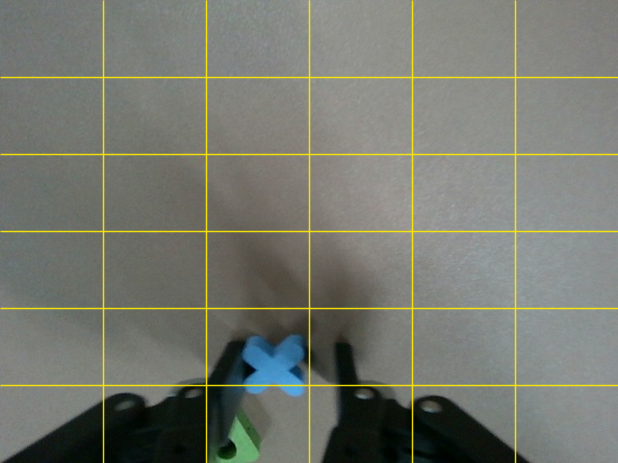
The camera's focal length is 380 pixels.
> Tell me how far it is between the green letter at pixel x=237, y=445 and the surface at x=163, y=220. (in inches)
3.9
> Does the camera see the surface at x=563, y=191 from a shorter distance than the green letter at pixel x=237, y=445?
Yes
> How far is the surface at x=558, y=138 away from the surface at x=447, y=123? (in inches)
1.6
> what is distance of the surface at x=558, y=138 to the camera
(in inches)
5.2
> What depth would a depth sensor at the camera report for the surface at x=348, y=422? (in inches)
3.8
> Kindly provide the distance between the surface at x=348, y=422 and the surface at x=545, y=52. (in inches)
5.2
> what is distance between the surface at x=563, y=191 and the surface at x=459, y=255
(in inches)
1.7
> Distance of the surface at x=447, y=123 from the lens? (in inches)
5.2
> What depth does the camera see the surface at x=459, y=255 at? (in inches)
5.6
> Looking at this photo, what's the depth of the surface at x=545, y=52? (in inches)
4.9
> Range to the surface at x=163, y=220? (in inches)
5.6
